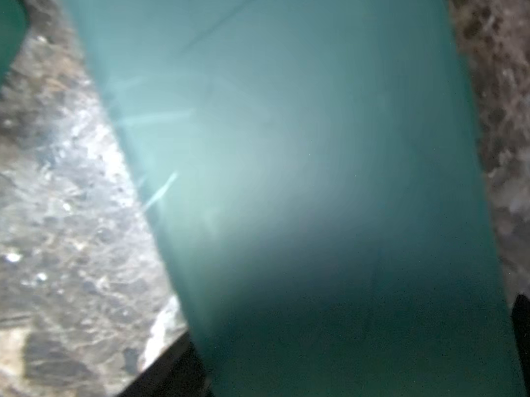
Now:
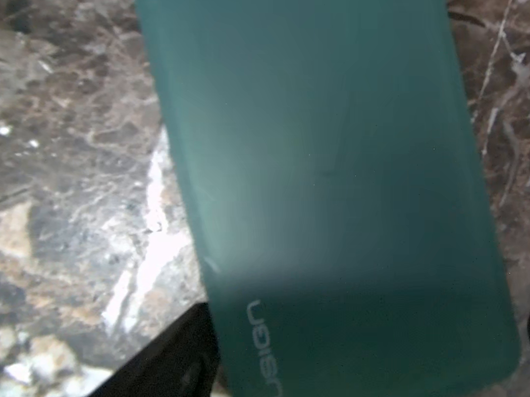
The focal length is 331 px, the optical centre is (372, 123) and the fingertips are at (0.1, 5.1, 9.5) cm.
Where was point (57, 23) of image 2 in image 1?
[86, 167]
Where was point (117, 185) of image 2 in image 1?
[118, 333]
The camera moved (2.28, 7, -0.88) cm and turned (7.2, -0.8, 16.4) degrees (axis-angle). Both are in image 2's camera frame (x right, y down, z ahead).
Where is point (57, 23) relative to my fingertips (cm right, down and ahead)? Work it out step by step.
Same point in image 1: (86, 167)
Lens distortion: small
Without the rotation = (86, 167) rotated by (-7.2, 0.8, -16.4) degrees = (113, 291)
Shift in y = 291 − 23 = 268 px
Pixels from centre = 291 − 123 = 168 px
Depth = (focal length × move down − pixels from centre × move ahead) ÷ shift = (331 × 7 − 168 × (-0.88)) ÷ 268 = (2317 − (-147.84)) ÷ 268 = 2464.84 ÷ 268 = 9.2 cm
Right of the camera ≈ -8.8 cm
Down from the camera ≈ -2.6 cm
Offset = (right, down, depth) − fingertips = (-8.8, -2.6, 9.2) − (0.1, 5.1, 9.5) = (-8.9, -7.7, -0.3) cm
Between the fingers? no
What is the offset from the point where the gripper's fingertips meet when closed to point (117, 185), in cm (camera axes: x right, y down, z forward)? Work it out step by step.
Same point in image 1: (118, 333)
Lens distortion: small
Without the rotation = (118, 333) rotated by (-7.2, 0.8, -16.4) degrees = (180, 466)
Shift in y = 466 − 185 = 281 px
Pixels from centre = 466 − 123 = 343 px
Depth = (focal length × move down − pixels from centre × move ahead) ÷ shift = (331 × 7 − 343 × (-0.88)) ÷ 281 = (2317 − (-301.84)) ÷ 281 = 2618.84 ÷ 281 = 9.3 cm
Right of the camera = (x − centre x) × depth ÷ focal length = (117 − 372) × 9.3 ÷ 331 = -7.2 cm
Down from the camera = (y − centre y) × depth ÷ focal length = (185 − 123) × 9.3 ÷ 331 = 1.7 cm
Offset = (right, down, depth) − fingertips = (-7.2, 1.7, 9.3) − (0.1, 5.1, 9.5) = (-7.3, -3.4, -0.2) cm
Between the fingers? no
